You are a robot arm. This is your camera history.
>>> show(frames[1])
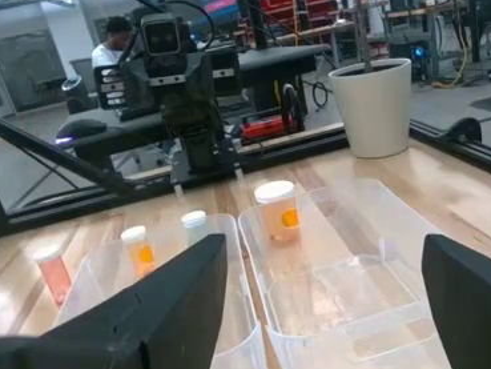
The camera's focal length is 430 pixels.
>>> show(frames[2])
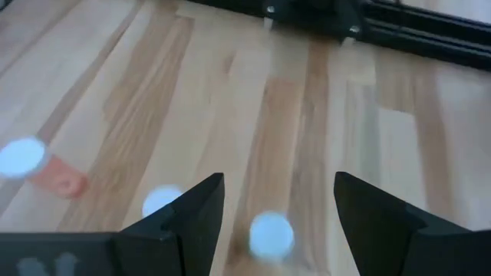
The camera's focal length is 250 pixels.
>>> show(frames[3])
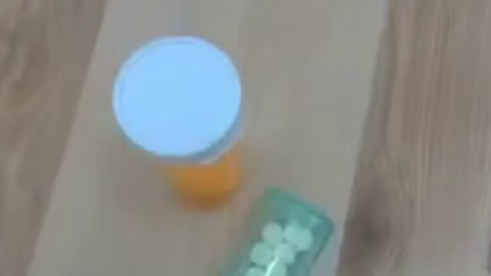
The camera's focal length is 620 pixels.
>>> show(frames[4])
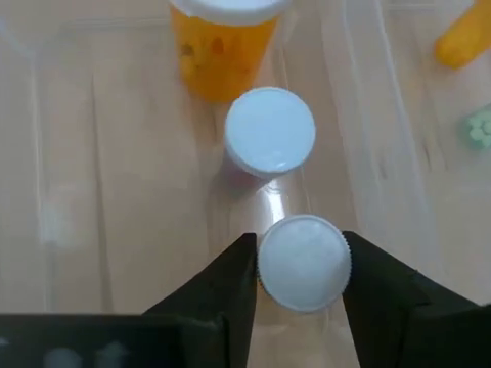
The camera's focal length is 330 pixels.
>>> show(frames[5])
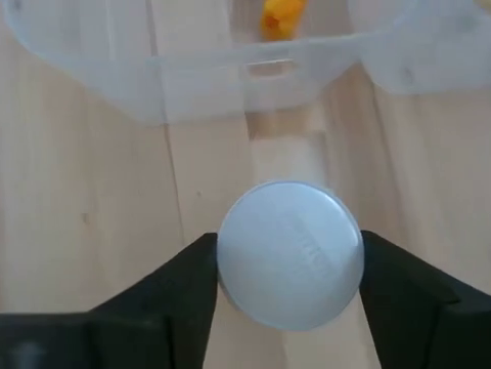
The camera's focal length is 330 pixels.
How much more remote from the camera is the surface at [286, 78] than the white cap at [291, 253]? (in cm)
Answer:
9.6
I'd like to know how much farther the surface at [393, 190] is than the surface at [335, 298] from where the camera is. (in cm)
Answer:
9.2
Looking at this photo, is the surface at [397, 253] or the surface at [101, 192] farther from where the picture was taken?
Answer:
surface at [101, 192]
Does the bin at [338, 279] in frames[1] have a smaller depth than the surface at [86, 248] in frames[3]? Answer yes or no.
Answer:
No
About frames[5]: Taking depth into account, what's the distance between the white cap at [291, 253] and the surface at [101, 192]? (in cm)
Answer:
12.2
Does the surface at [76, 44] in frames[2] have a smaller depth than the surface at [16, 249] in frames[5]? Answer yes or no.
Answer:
No
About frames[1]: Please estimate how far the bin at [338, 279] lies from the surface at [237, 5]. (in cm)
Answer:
100.7
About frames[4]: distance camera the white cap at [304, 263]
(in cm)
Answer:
8.9
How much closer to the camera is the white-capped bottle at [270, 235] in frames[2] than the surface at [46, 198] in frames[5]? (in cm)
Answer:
2.6
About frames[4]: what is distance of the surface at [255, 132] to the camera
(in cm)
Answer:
9.3
